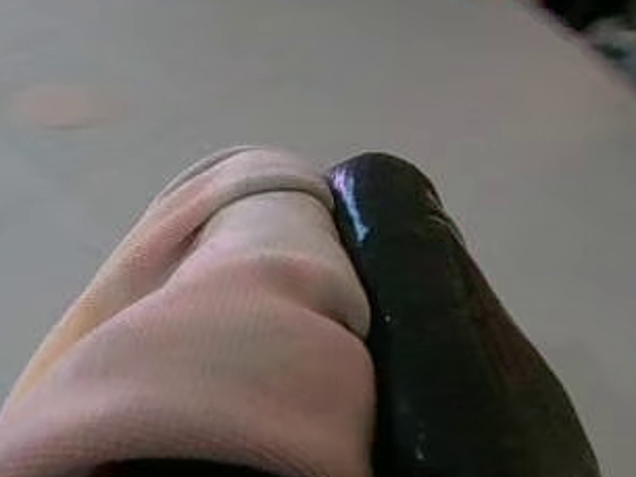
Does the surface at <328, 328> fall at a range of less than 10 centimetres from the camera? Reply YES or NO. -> YES
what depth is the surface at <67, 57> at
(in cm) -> I'd estimate 44.5 centimetres.
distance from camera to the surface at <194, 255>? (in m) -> The surface at <194, 255> sits about 0.076 metres away.
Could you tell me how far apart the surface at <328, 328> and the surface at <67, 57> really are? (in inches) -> About 16.4 inches, straight-line.
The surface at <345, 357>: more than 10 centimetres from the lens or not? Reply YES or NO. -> NO
